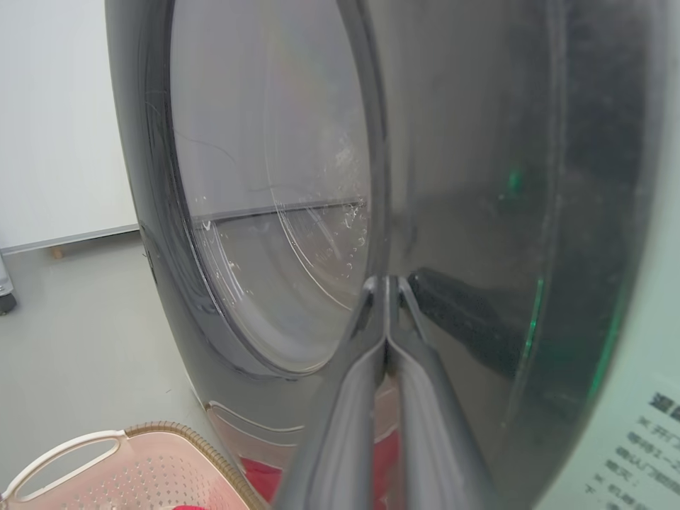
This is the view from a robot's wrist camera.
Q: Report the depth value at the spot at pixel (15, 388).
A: around 60.2cm
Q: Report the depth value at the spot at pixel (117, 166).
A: around 95.3cm
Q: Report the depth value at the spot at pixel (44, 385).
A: around 61.4cm
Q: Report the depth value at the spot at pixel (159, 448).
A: around 36.6cm
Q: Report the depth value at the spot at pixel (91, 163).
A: around 91.1cm
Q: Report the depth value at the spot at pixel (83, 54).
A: around 85.6cm
